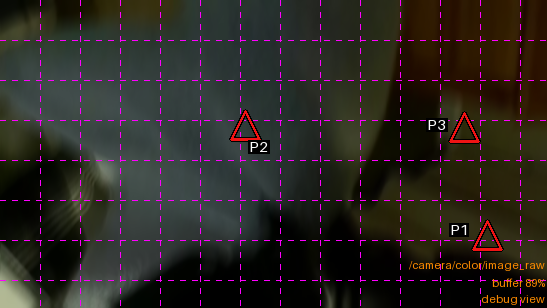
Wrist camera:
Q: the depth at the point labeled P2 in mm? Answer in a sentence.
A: In this image, the depth of the point labeled P2 is roughly 155 mm.
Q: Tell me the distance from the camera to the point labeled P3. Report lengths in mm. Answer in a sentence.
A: The estimated depth of the point labeled P3 from the camera is 2140 mm.
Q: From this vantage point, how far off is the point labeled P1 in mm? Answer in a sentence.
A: The point labeled P1 sits 1836 mm from the camera.
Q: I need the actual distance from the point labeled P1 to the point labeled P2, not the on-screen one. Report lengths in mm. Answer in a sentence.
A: Measured in 3D, the distance from the point labeled P1 to the point labeled P2 is 1853 mm.
